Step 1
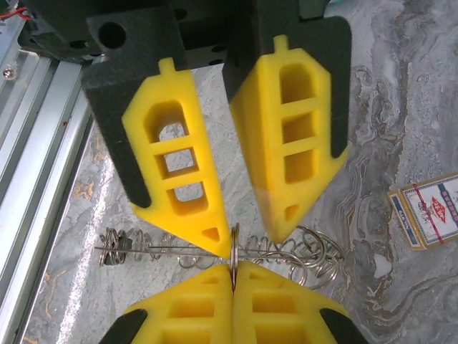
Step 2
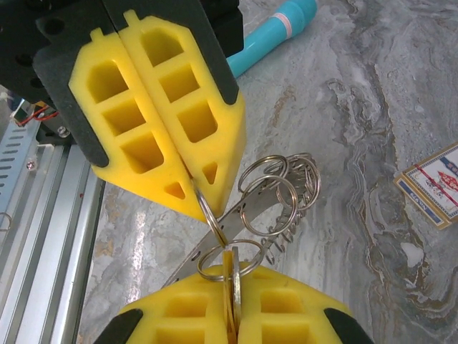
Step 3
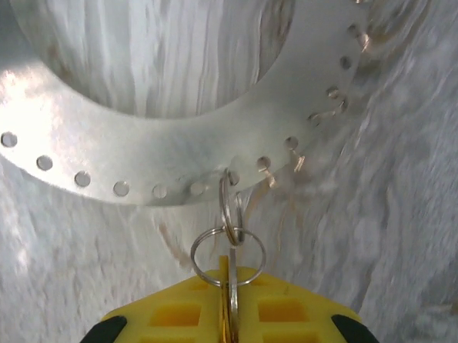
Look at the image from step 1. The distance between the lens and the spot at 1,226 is 22.9 cm.
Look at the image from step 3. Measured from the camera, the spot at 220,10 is 10.9 cm away.
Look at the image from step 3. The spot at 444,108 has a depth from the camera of 14.2 cm.
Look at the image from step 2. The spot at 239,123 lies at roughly 8.7 cm from the camera.
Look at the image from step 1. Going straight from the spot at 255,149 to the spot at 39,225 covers 22.6 cm.
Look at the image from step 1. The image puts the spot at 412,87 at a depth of 33.0 cm.
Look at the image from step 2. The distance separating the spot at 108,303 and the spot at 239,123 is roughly 22.5 cm.
